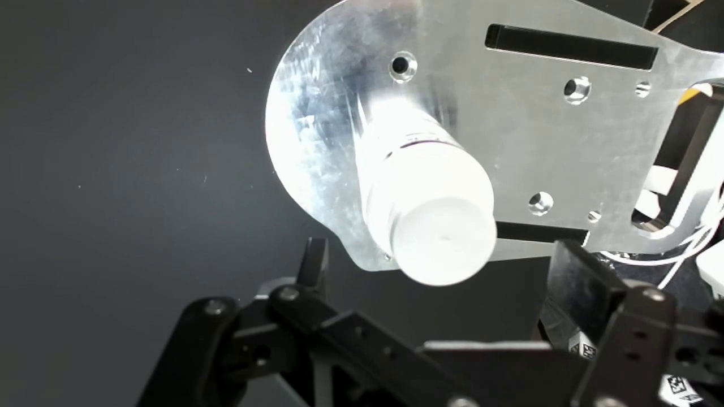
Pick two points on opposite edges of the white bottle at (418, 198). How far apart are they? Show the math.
Physical span ~ 5.1 cm
Edge pixels: (375, 242), (465, 152)
Span in pixels = sqrt((465 - 375)**2 + (242 - 152)**2) = 127 px
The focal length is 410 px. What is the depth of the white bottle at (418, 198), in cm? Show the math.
Distance = focal length * physical span / span in pixels = 410 * 5.1 / 127 = 16.5 cm
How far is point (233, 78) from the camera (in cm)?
23.9
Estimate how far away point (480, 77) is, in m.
0.23
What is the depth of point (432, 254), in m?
0.16
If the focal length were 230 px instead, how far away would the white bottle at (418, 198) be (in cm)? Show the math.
Distance = focal length * physical span / span in pixels = 230 * 5.1 / 127 = 9.2 cm
